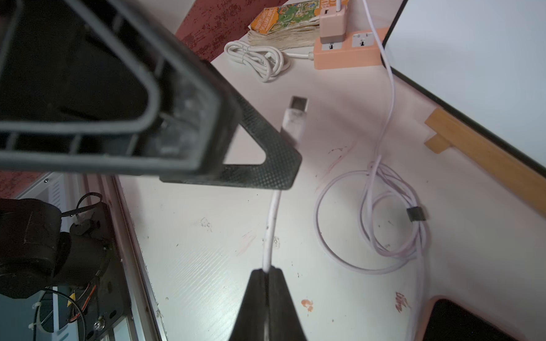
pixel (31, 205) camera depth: 0.231 m.
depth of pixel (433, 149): 0.272 m.
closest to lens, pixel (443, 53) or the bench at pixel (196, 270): Pixel (443, 53).
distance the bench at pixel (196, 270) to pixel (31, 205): 0.205 m.
